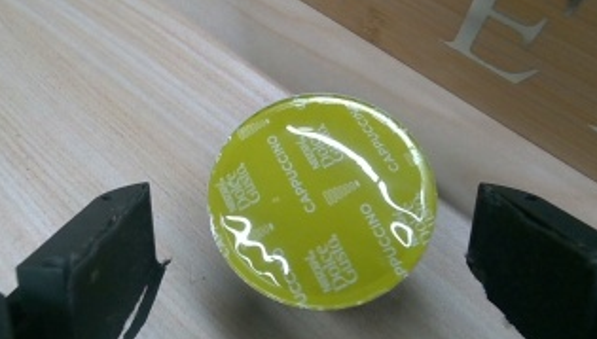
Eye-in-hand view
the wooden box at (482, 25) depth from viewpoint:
12 cm.
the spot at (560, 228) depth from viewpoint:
7 cm.
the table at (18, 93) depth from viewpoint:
16 cm.
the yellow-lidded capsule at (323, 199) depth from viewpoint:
9 cm.
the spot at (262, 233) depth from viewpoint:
9 cm.
